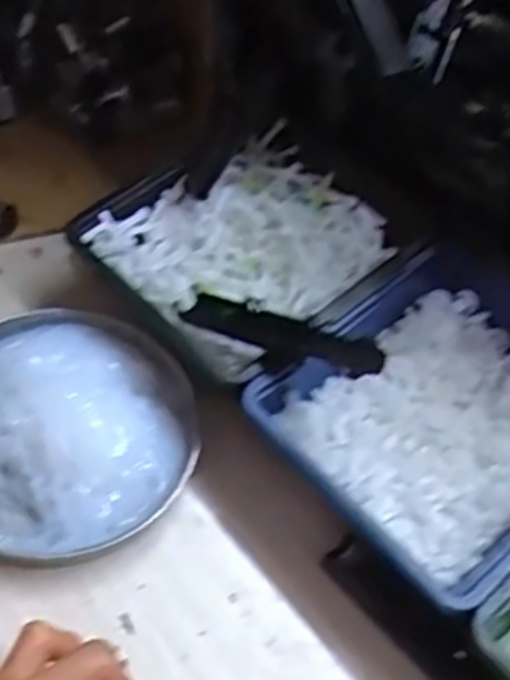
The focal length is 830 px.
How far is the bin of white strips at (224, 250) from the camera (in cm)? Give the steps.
Edges: (68, 227), (420, 246)
Actual size ≈ 20.5 cm
Apparent size = sqrt((420 - 68)^2 + (246 - 227)^2) = 353 px
Depth = focal length * actual size / apparent size = 830 * 20.5 / 353 = 48.2 cm
